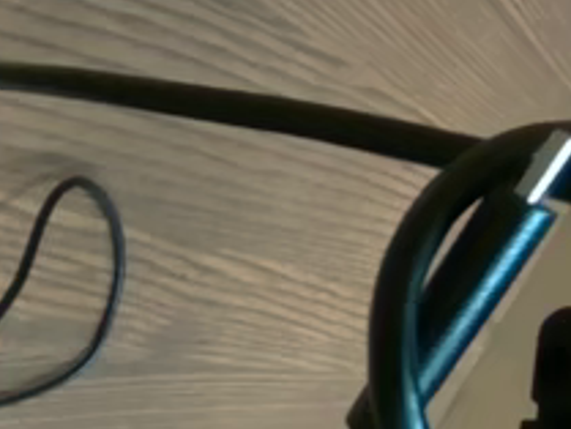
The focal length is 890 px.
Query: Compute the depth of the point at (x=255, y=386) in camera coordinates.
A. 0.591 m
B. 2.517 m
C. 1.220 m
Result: A. 0.591 m
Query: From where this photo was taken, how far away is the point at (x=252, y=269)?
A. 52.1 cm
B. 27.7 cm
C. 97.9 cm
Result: A. 52.1 cm
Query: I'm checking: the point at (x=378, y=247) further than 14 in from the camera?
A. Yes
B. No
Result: A. Yes
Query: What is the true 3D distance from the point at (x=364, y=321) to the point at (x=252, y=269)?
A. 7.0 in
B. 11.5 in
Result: A. 7.0 in
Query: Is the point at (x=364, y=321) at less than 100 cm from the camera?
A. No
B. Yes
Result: B. Yes
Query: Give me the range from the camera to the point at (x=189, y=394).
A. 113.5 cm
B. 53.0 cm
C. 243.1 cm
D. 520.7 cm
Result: B. 53.0 cm
